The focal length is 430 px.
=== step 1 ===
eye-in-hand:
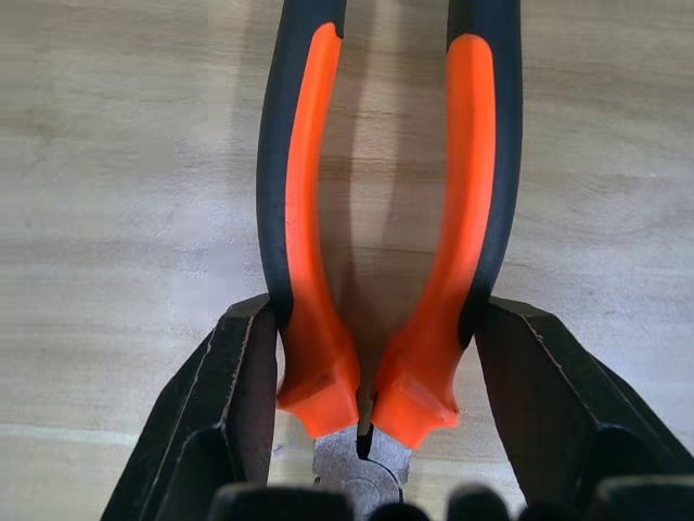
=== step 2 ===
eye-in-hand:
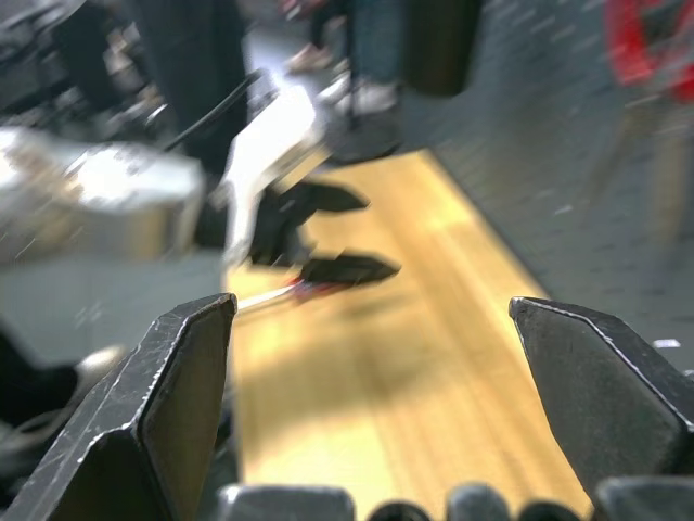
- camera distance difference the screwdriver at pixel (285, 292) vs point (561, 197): 8.4 centimeters
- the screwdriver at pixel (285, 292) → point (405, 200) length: 20.3 centimeters
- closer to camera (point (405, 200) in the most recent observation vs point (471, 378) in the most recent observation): point (471, 378) in the most recent observation
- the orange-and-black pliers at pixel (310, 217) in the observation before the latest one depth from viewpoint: 9.0 centimeters
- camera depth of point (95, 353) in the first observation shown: 11.6 centimeters
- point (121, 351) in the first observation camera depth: 11.5 centimeters
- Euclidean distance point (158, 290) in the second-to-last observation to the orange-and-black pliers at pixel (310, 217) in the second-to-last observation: 5.0 centimeters
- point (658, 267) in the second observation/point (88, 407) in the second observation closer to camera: point (88, 407) in the second observation
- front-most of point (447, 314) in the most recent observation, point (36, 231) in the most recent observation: point (36, 231) in the most recent observation
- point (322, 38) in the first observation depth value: 8.4 centimeters
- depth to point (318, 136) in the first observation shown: 8.9 centimeters
